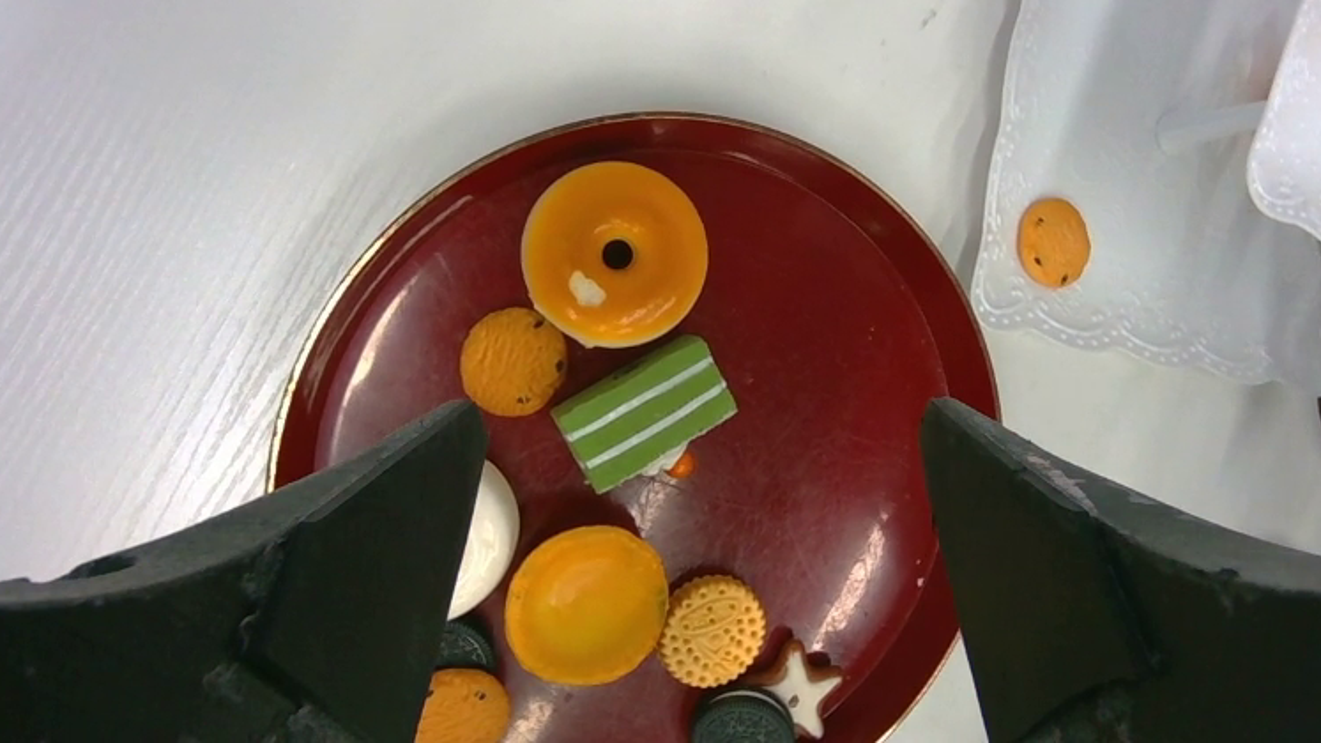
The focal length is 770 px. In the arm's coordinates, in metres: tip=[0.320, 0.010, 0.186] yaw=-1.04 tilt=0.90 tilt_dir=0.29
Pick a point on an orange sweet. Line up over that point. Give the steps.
Orange sweet: at (612, 237)
Spot straight below the gripper: (588, 359)
Offset right in the image ~ 0.005 m
Offset up in the image ~ 0.047 m
Image right, in the arm's axes = (cos(yaw), sin(yaw)) = (cos(-1.04), sin(-1.04)) = (0.506, -0.862)
Image up, in the arm's axes = (-sin(yaw), cos(yaw)) = (0.862, 0.506)
Move = offset right * image right + offset up * image up = 0.005 * (0.506, -0.862) + 0.047 * (0.862, 0.506) = (0.043, 0.019) m
Target = tip + move = (0.320, 0.010) + (0.043, 0.019) = (0.363, 0.029) m
Distance to move = sqrt(0.043**2 + 0.019**2) = 0.047 m
Lined up before the move (within 0.02 m)? 0.047 >= 0.02, so no
